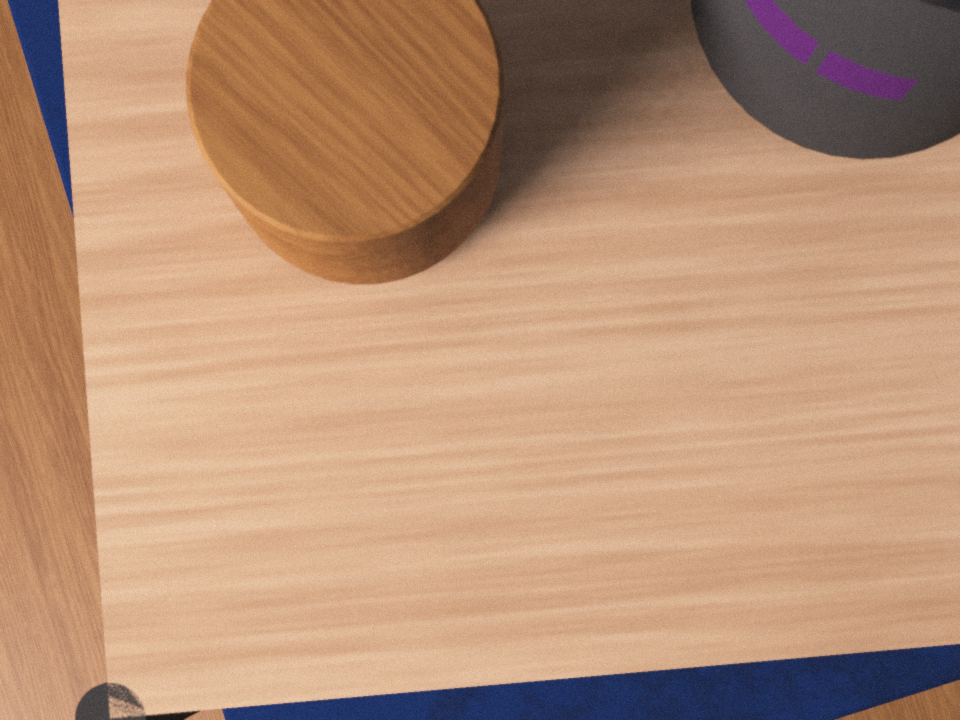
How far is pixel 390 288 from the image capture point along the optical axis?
1.407 feet

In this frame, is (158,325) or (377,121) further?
(158,325)

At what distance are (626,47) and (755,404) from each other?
2.82 inches

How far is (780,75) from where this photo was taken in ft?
1.275

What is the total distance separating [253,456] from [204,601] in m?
0.028

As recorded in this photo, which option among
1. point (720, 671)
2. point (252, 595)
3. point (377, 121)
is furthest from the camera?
point (720, 671)

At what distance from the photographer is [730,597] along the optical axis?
0.424m

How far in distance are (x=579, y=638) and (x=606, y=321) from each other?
0.194 ft

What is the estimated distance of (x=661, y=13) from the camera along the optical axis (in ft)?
1.421

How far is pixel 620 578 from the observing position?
1.391 ft

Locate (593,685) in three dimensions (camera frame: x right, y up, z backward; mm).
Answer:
(43, -123, -865)

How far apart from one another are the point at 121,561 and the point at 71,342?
4.073 feet

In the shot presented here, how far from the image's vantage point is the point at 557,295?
429 mm

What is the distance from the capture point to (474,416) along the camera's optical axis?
427 mm

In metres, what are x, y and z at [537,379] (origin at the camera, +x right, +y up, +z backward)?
(0.011, -0.004, -0.427)

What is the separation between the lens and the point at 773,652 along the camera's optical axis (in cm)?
42.3

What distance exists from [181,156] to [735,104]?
4.13 inches

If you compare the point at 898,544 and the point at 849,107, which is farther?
the point at 898,544

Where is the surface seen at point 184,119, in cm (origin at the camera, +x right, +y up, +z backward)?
(-5.6, 4.5, -43.2)

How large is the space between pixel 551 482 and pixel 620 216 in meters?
0.052

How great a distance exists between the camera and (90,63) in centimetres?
43.3

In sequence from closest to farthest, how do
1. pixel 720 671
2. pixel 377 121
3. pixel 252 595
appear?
1. pixel 377 121
2. pixel 252 595
3. pixel 720 671
